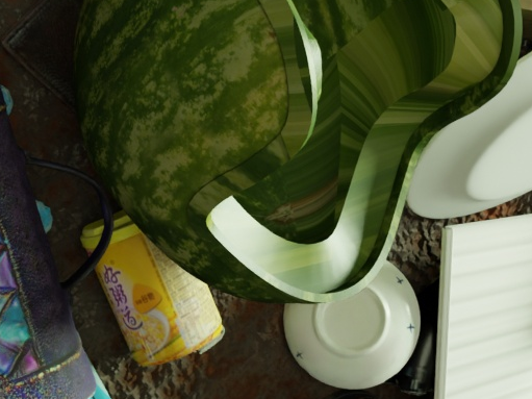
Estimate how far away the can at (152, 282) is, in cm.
65.8
